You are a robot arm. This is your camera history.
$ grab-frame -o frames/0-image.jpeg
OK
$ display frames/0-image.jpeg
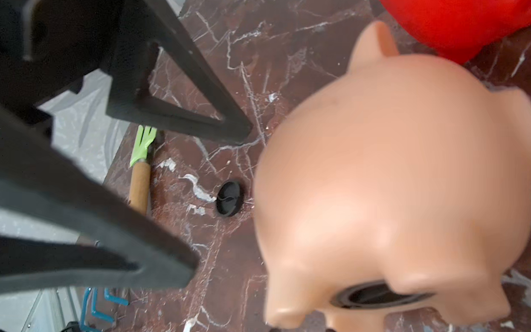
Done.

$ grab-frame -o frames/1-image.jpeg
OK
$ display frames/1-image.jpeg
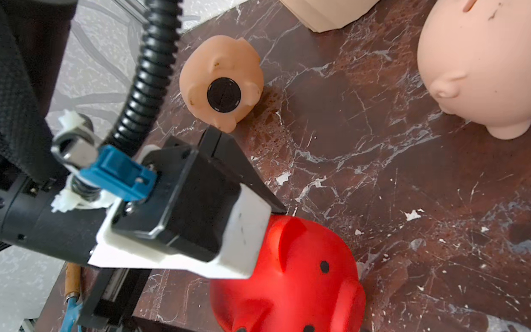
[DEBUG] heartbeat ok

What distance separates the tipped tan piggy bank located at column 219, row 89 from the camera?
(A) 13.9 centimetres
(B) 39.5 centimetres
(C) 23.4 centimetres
B
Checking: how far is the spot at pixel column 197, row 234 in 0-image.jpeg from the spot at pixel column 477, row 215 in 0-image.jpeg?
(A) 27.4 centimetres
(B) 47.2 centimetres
A
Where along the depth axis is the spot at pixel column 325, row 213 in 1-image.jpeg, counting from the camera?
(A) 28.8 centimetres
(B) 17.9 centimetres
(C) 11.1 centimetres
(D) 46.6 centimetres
A
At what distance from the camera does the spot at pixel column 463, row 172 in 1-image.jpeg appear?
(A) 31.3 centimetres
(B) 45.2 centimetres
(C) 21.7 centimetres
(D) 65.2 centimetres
C
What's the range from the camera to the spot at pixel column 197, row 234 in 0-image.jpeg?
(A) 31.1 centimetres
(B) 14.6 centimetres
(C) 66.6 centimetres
A
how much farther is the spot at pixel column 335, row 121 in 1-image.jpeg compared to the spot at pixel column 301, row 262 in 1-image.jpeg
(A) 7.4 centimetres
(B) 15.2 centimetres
B
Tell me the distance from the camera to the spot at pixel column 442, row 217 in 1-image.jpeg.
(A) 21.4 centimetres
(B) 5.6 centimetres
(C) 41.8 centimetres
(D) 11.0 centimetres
A
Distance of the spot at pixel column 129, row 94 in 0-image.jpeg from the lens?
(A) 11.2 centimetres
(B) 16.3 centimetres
B
